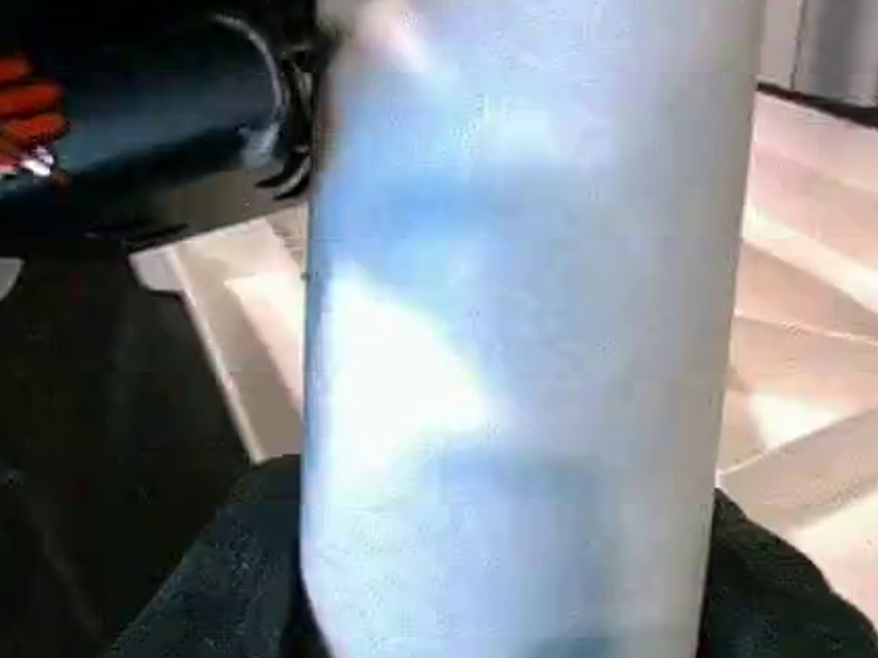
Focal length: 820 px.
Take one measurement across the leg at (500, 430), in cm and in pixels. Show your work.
Real size: about 3.8 cm
Edges: (306, 421), (716, 440)
Size in pixels = sqrt((716 - 306)^2 + (440 - 421)^2) = 410 px
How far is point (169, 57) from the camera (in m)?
0.075
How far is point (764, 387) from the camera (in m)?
0.304
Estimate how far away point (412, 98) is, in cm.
6.7
